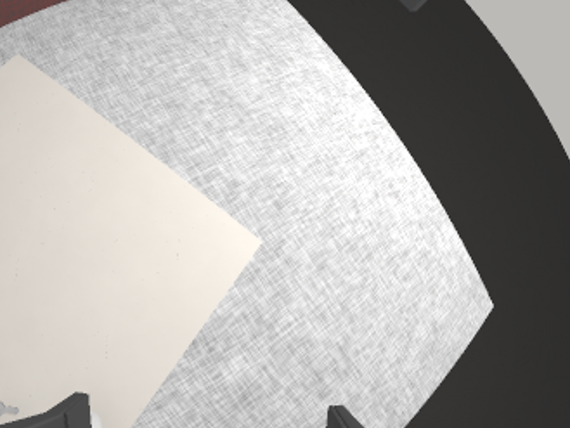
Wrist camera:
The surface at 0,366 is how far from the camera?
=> ~0.336 meters
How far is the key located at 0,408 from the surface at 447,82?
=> ~2.929 meters
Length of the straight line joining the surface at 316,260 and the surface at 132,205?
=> ~0.288 meters
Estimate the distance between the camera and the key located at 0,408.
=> ~0.314 meters
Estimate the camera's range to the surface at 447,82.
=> ~2.464 meters
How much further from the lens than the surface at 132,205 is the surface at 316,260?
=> ~0.093 meters
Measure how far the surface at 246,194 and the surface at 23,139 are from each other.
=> ~0.353 meters
